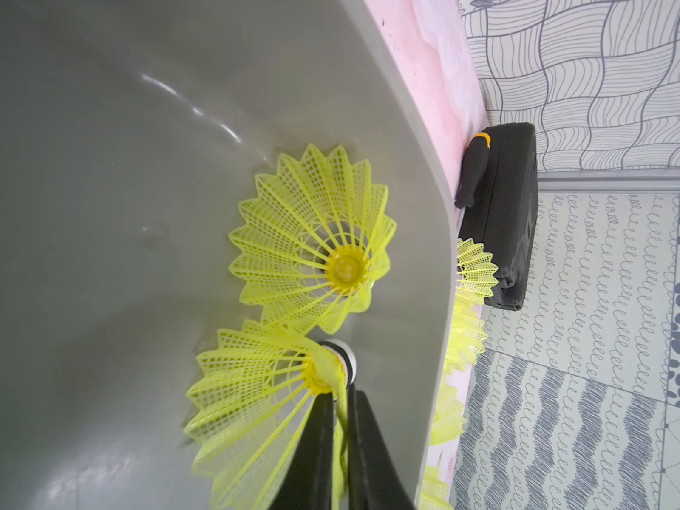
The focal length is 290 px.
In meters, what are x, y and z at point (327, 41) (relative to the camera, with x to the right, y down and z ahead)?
(-0.003, -0.046, 0.065)

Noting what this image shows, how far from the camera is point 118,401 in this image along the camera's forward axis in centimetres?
8.7

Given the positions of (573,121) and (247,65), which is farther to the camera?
(573,121)

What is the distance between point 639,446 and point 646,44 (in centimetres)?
52.2

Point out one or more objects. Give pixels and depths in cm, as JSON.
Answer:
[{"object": "storage box", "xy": [71, 176], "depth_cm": 7.2}]

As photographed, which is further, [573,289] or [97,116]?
[573,289]

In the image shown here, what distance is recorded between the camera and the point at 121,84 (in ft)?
0.246

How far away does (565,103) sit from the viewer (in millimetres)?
398

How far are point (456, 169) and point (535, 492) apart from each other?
544 millimetres

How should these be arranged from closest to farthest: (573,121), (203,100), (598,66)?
(203,100) < (598,66) < (573,121)

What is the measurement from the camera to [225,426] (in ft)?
0.376

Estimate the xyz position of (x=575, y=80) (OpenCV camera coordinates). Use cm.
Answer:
(30.1, -20.9, 35.9)

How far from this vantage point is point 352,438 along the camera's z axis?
77 millimetres

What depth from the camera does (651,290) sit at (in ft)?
1.546

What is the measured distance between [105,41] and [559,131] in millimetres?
578

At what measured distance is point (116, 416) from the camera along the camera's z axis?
0.087 meters

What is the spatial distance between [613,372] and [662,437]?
9.1cm

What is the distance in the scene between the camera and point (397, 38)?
0.192 meters
